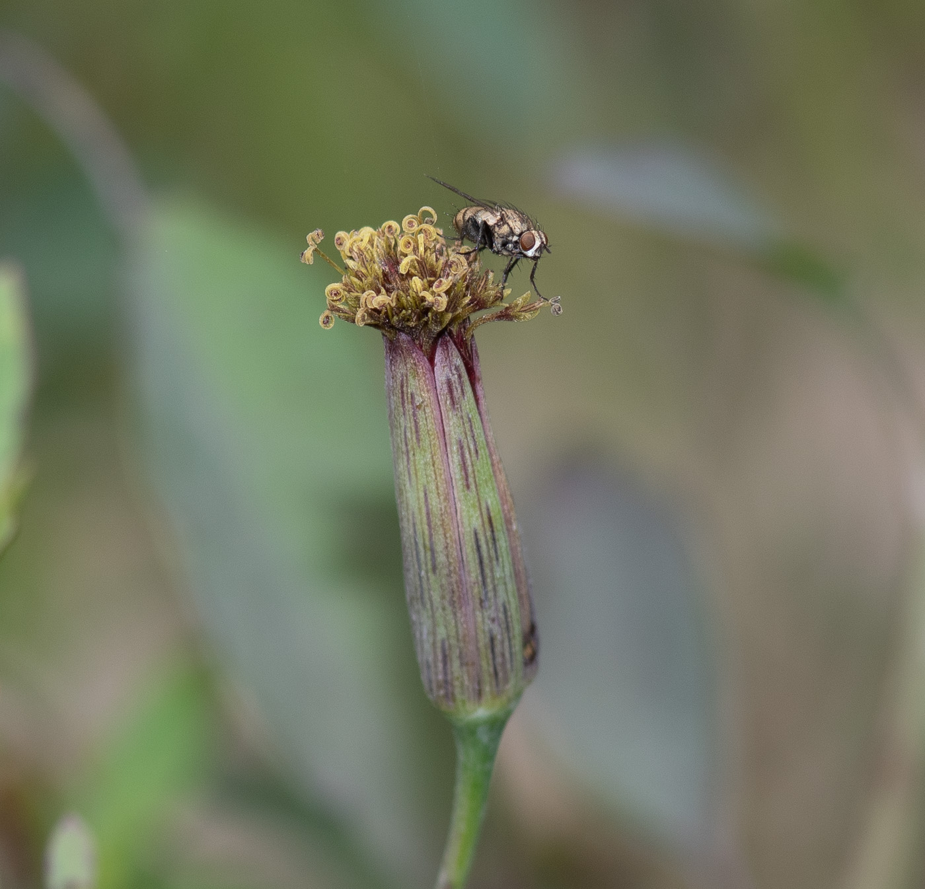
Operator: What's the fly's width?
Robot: 0.003 metres
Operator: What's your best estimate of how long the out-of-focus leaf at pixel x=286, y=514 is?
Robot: 0.042 metres
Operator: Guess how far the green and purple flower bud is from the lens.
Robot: 0.074 metres
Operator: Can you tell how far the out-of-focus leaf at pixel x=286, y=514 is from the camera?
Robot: 0.094 metres
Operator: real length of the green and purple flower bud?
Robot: 0.024 metres
